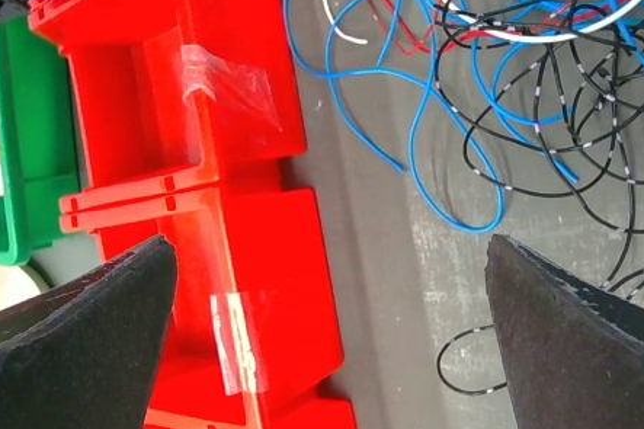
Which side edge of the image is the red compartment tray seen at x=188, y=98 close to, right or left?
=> left
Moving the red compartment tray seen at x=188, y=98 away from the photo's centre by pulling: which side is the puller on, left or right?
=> left
